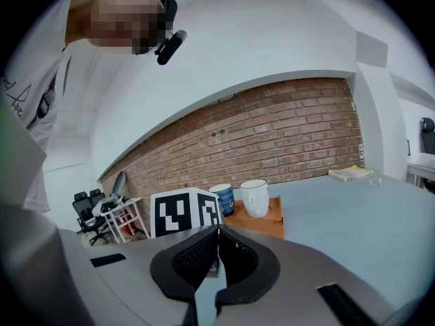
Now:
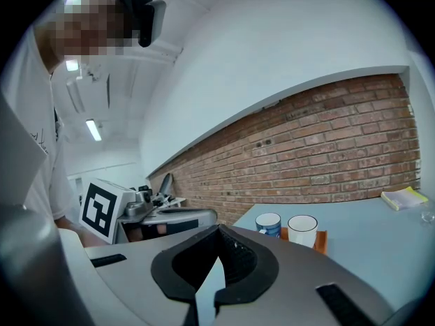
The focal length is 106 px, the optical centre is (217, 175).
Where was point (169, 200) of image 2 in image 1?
[123, 201]
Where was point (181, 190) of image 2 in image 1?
[136, 189]
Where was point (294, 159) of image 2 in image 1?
[245, 146]
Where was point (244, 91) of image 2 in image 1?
[202, 83]
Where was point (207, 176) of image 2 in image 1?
[163, 169]
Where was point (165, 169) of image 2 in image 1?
[117, 167]
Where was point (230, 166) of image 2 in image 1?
[186, 157]
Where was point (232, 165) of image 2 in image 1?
[189, 156]
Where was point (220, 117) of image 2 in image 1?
[178, 107]
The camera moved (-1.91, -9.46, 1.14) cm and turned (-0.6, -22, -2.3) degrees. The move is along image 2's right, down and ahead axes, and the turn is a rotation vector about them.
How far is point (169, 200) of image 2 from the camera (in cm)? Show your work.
Same point in image 1: (123, 201)
Lens distortion: too large to triangulate
Estimated depth ≈ 153.7 cm
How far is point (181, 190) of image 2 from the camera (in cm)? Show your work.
Same point in image 1: (136, 189)
Lens distortion: too large to triangulate
Estimated depth ≈ 169.2 cm
